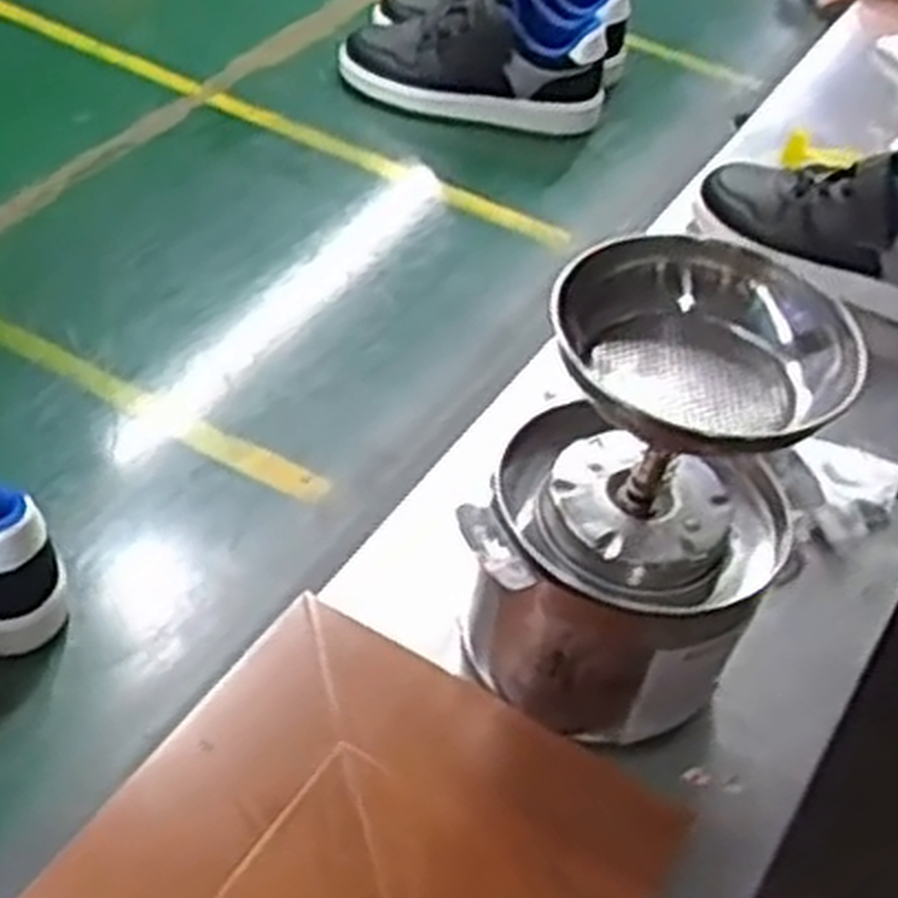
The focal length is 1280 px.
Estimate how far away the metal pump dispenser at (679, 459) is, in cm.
60.9
